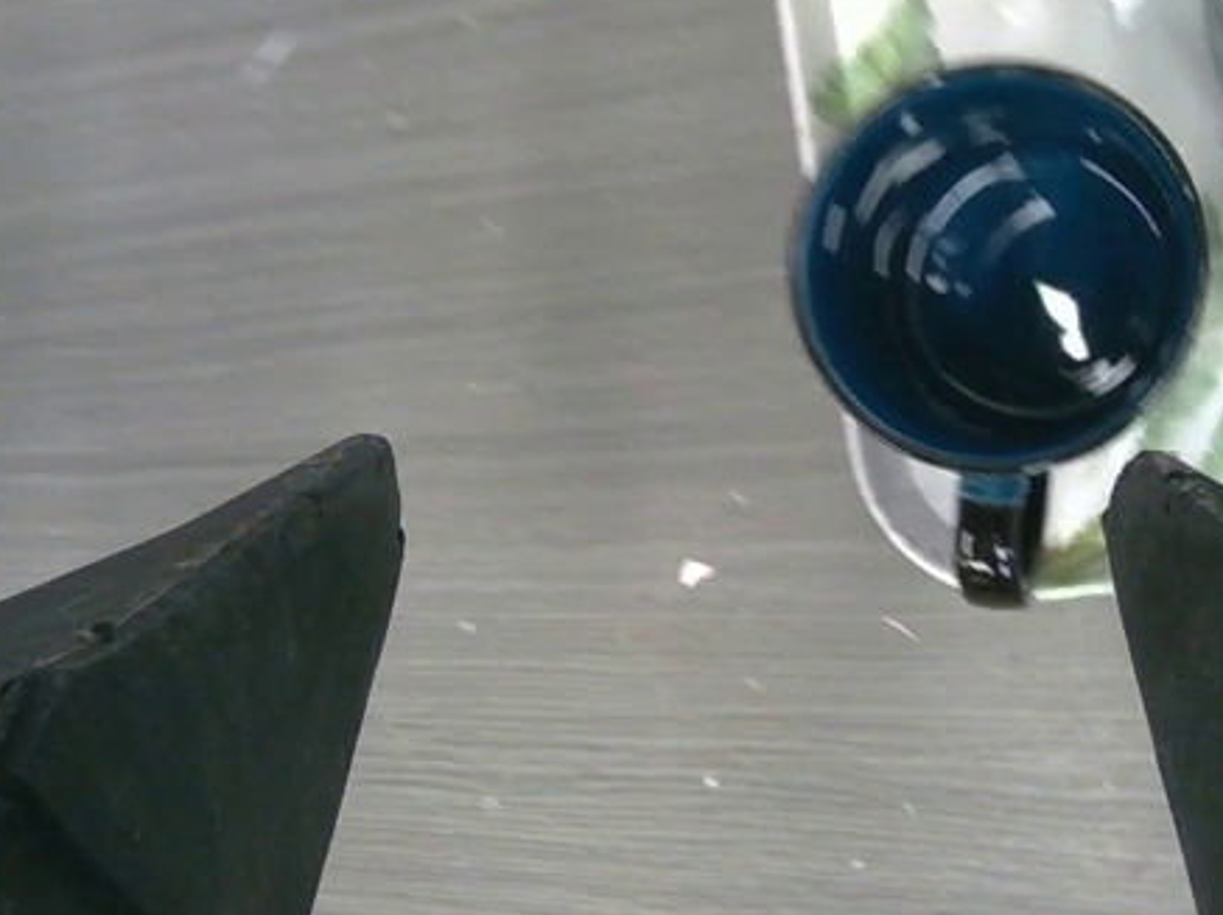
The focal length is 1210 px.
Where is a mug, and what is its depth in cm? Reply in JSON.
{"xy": [1000, 239], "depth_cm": 30.9}
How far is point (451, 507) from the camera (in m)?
0.397
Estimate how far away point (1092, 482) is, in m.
0.331
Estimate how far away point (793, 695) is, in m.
0.358
